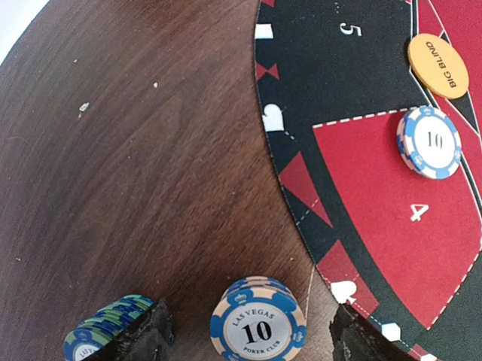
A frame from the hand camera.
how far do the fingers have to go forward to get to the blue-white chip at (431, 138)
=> Approx. 0.046 m.
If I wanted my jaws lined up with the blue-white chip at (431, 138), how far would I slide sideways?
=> Right 0.094 m.
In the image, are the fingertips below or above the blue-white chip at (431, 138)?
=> Below.
